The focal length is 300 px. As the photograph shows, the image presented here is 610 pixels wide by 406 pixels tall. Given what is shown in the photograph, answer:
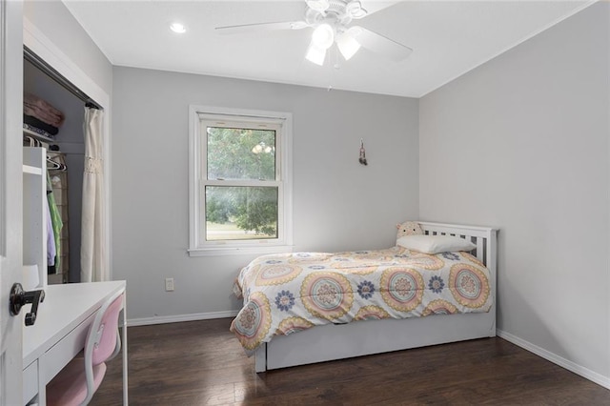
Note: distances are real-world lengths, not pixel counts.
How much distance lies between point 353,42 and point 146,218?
7.88ft

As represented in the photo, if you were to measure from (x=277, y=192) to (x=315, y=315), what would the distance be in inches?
62.4

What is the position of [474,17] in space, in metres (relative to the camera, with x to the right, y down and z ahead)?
(1.20, -1.31, 2.13)

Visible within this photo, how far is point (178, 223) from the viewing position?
2982 millimetres

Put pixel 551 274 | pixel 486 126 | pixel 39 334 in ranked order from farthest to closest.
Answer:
pixel 486 126 → pixel 551 274 → pixel 39 334

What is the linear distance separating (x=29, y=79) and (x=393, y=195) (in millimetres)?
3822

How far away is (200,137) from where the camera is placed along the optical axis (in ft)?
10.3

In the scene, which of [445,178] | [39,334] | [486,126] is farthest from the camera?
[445,178]

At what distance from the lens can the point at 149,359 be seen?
7.31 feet

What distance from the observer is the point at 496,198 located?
2664 millimetres

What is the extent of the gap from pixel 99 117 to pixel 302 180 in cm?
194

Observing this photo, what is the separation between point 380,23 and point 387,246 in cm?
237

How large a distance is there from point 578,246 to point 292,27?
2373 millimetres

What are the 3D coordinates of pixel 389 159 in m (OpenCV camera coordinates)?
(1.02, -0.53, 3.64)

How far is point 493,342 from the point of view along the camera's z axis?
8.22 ft

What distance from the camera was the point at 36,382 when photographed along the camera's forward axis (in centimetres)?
93

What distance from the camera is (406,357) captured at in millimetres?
2262

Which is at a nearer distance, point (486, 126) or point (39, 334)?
point (39, 334)

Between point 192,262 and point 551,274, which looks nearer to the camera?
point 551,274

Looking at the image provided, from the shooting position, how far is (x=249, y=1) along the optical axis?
1.95 metres

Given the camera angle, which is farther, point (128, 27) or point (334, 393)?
point (128, 27)

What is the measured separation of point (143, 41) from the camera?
2.44 m

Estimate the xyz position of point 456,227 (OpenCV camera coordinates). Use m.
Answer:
(1.51, 0.24, 3.00)
